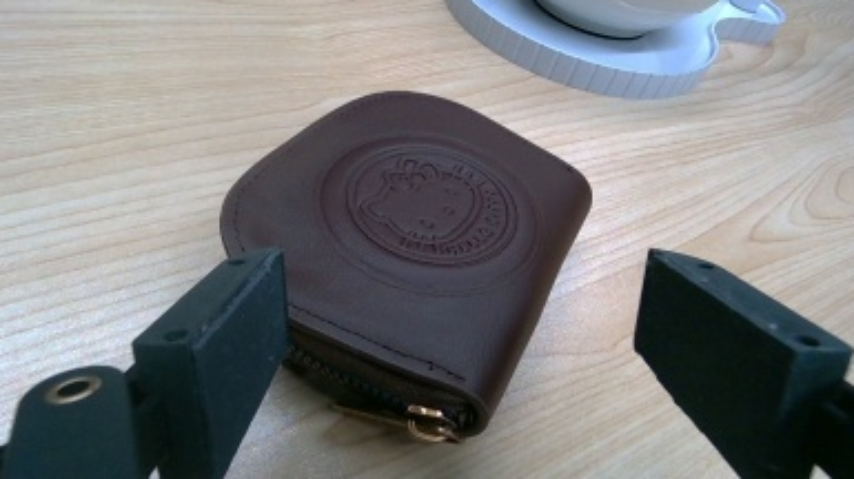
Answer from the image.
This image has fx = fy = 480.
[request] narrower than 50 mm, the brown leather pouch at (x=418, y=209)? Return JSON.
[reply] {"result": false}
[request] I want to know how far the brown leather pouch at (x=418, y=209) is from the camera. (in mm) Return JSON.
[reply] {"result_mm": 134}
